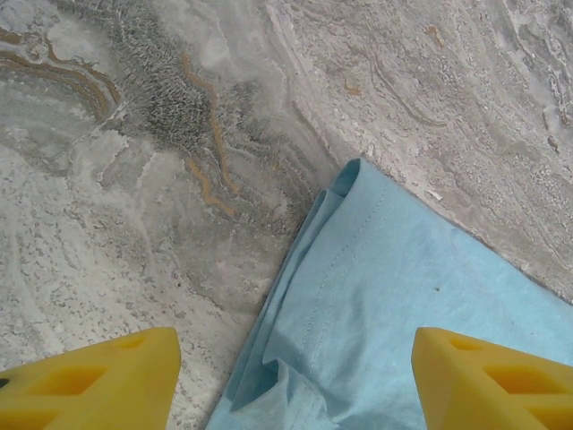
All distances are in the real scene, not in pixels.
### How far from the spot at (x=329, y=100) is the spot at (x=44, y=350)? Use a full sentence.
A string stretched from the spot at (x=44, y=350) to the spot at (x=329, y=100) would measure 6.0 in.

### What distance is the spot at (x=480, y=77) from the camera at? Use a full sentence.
From the viewpoint of this photo, the spot at (x=480, y=77) is 7.6 in away.

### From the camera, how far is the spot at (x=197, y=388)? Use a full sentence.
In this image, the depth of the spot at (x=197, y=388) is roughly 5.3 in.

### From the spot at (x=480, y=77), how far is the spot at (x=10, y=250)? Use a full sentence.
The spot at (x=480, y=77) and the spot at (x=10, y=250) sit about 9.2 in from each other.

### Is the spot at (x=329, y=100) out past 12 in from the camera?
no

